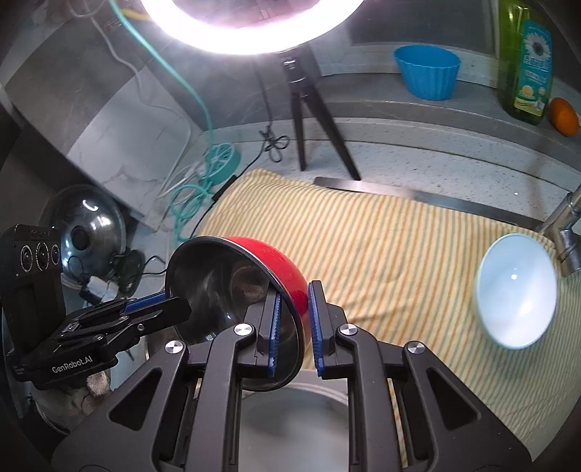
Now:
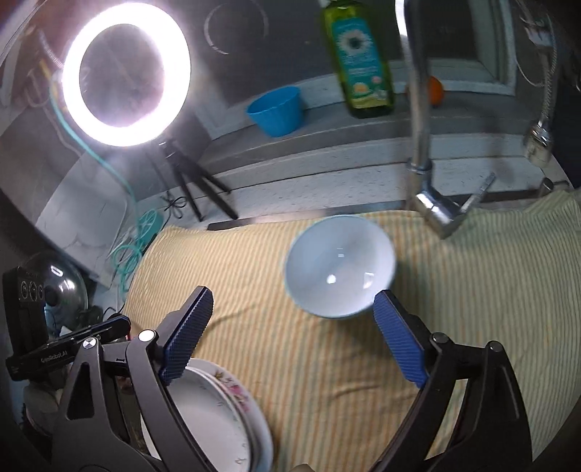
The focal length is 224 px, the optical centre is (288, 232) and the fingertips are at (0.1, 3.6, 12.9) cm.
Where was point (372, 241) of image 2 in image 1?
[540, 273]
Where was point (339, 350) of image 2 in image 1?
[479, 370]
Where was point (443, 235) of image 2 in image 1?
[566, 275]
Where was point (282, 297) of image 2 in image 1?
[438, 303]
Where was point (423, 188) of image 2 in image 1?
[567, 227]
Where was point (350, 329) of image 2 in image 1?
[491, 350]
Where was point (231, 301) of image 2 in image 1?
[371, 296]
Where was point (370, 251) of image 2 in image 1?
[535, 282]
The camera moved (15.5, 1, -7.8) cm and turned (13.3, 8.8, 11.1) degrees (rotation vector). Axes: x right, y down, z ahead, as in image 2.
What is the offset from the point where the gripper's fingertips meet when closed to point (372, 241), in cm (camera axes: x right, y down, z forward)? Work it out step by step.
In image 1: (540, 273)
Lens distortion: too large to triangulate
Depth by eye ≈ 23.2 cm
Right of the camera ≈ 9.1 cm
Down from the camera ≈ 1.0 cm
Offset = (right, down, depth) − fingertips = (9.1, 1.0, 23.2) − (0.1, 3.6, 12.9) = (9.0, -2.6, 10.3) cm
Between the fingers? no
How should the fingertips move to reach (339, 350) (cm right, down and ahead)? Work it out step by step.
In image 1: (479, 370)
Lens distortion: too large to triangulate
Depth by eye ≈ 21.4 cm
Right of the camera ≈ 5.5 cm
Down from the camera ≈ 12.9 cm
Offset = (right, down, depth) − fingertips = (5.5, 12.9, 21.4) − (0.1, 3.6, 12.9) = (5.4, 9.3, 8.5) cm
Between the fingers? no
